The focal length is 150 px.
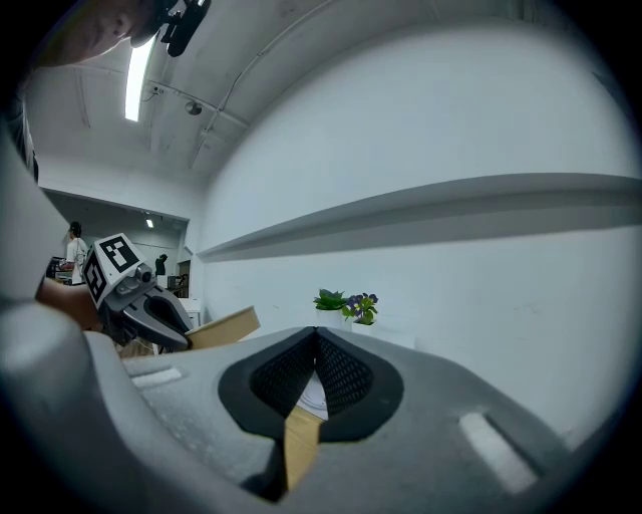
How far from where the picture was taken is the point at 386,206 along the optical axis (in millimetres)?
562

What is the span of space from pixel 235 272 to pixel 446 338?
1667 millimetres

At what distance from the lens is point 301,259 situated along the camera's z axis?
2.885ft

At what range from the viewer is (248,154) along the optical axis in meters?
1.284

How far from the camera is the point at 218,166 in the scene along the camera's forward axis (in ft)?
7.078

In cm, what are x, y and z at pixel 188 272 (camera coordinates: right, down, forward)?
(-366.5, 48.9, 340.4)

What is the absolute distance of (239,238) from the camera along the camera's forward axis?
1133 mm

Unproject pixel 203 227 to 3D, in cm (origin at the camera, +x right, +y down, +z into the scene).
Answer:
(-190.1, -44.6, 208.2)

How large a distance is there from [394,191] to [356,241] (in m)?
0.290

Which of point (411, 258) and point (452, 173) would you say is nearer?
point (452, 173)

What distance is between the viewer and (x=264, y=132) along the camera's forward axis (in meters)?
1.164

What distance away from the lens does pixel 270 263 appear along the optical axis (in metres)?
1.062

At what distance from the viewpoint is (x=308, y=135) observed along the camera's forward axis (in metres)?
0.749

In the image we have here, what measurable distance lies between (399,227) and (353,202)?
220 millimetres

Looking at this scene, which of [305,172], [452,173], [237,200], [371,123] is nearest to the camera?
[452,173]

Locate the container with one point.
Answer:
[226,327]

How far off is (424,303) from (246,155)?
1.874m

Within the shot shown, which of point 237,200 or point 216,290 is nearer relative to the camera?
point 237,200
